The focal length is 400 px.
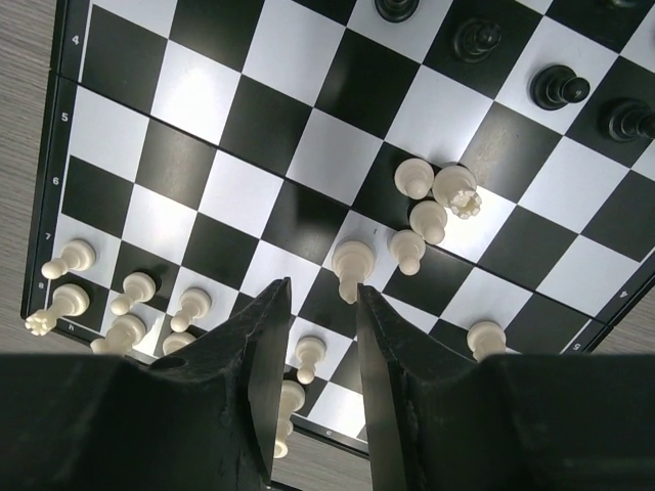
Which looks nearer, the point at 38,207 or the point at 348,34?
the point at 348,34

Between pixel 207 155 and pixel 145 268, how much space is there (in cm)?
6.9

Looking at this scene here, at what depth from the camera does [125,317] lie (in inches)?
8.26

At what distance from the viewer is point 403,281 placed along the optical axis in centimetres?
18.9

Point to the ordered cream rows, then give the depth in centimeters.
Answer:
(123,307), 18.4 centimeters

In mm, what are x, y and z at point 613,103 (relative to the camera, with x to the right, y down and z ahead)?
(107, -53, 150)

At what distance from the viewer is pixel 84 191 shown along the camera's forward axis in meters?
0.187

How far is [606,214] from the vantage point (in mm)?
167

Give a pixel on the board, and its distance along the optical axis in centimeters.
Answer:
[246,194], 17.9 centimeters

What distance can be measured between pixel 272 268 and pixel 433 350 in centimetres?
12.0

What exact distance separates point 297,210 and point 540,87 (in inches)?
4.18

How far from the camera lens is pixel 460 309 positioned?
192 mm

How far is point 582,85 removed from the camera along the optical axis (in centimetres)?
12.8

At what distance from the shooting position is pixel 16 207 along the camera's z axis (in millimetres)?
213

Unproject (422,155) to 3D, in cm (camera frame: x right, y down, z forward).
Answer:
(3.8, -3.6, 16.4)

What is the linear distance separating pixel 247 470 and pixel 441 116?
0.138 meters

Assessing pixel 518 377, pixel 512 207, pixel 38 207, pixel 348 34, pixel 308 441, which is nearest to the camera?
pixel 518 377

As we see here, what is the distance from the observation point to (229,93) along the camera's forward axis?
162 millimetres
